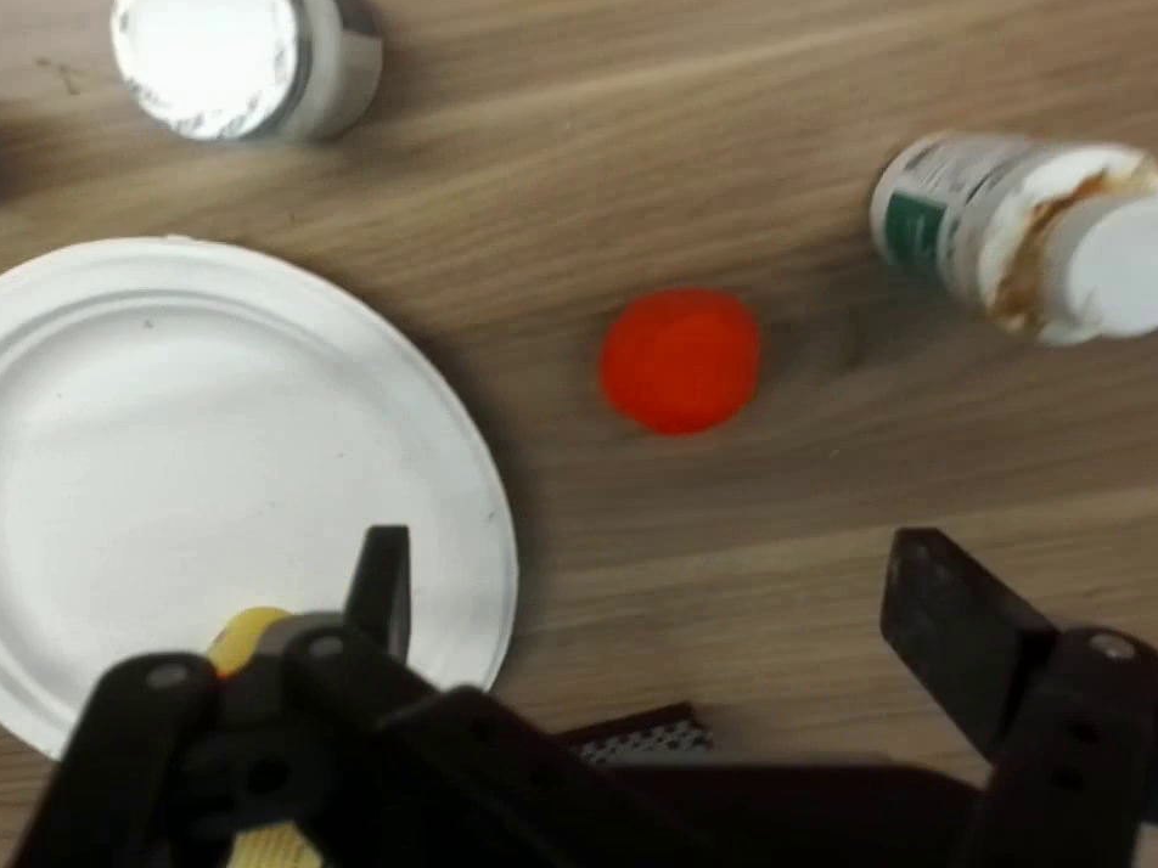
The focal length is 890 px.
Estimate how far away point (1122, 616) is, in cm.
30.5
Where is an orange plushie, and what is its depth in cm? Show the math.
Location: (680, 361)
Endpoints: (599, 362), (759, 362)
Apparent size = 759 − 599 = 160 px
True size ≈ 4.4 cm
Depth = focal length × true size ÷ apparent size = 890 × 4.4 ÷ 160 = 24.5 cm
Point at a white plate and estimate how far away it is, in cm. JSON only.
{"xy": [189, 480], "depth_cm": 31.3}
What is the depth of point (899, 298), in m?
0.272
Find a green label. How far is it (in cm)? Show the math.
Location: (915, 231)
Endpoints: (908, 266), (917, 198)
Apparent size = √((917 − 908)² + (266 − 198)²) = 69 px
True size ≈ 1.8 cm
Depth = focal length × true size ÷ apparent size = 890 × 1.8 ÷ 69 = 23.2 cm
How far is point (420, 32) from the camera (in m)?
0.256
